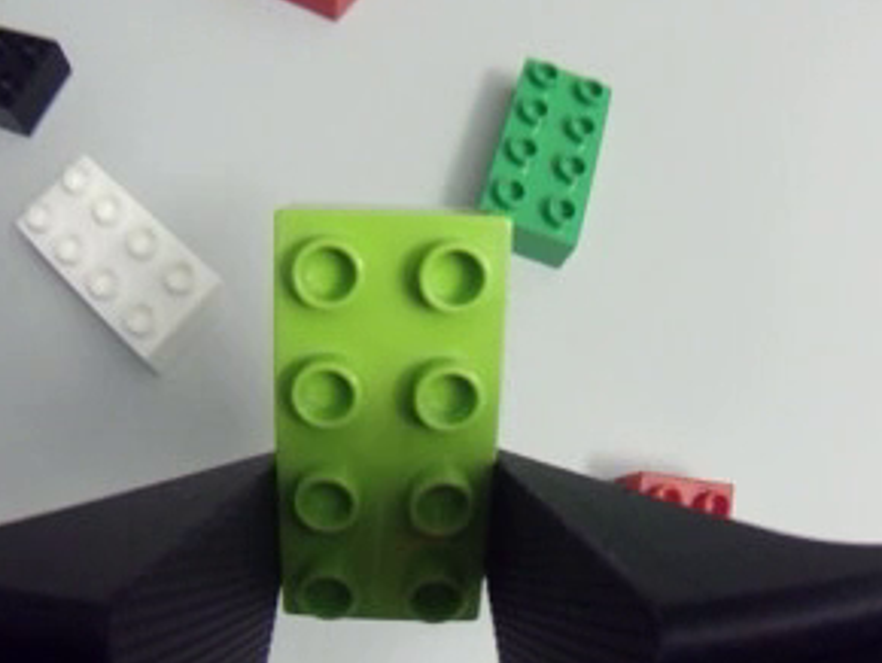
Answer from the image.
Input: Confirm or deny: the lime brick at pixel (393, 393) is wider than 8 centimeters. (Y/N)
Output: N
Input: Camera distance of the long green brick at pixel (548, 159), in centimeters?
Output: 20.7 centimeters
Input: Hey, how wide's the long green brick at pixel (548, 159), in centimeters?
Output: 3.1 centimeters
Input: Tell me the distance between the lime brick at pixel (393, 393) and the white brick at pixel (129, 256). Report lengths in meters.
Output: 0.120 meters
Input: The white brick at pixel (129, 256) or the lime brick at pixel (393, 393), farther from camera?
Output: the white brick
